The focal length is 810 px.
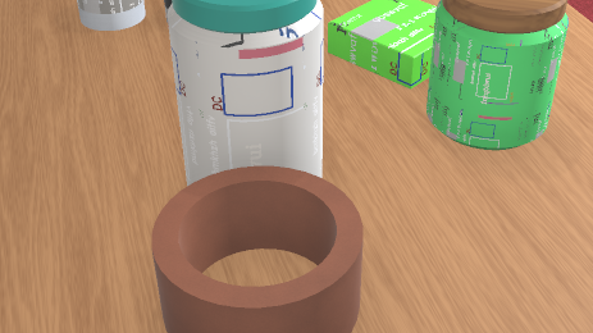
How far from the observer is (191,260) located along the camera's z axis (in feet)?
1.377

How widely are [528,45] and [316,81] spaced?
13.2cm

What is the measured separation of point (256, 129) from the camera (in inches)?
16.63

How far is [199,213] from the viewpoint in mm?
413

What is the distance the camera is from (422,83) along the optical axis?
58.7 centimetres

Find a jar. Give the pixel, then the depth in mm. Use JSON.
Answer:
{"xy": [247, 62], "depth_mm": 398}

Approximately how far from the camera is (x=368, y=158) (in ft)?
1.692

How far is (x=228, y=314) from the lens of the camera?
35.5 cm

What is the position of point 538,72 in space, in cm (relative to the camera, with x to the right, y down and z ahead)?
(14.6, -5.7, 48.3)

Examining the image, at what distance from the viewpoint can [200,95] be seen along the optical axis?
418 mm

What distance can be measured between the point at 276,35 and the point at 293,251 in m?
0.122

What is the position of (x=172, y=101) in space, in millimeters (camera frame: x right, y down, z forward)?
(-87, -46, 571)

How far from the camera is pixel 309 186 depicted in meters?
0.417
